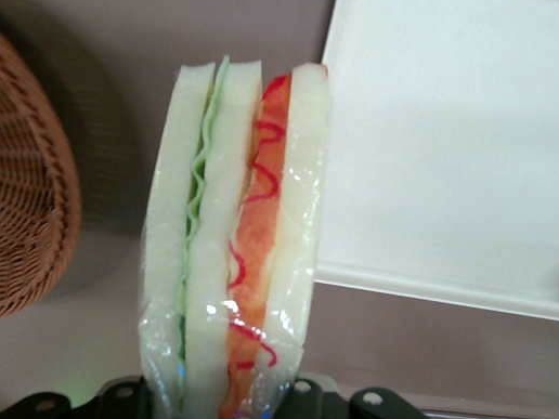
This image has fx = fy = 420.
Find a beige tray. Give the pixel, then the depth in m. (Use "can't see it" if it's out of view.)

[471, 138], 0.33 m

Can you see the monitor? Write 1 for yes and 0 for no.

0

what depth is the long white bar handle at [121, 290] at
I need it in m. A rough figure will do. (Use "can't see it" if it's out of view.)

can't see it

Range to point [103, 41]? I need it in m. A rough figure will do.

It's about 0.30 m away.

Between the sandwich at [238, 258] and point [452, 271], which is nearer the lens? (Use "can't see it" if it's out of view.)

Looks like the sandwich at [238, 258].

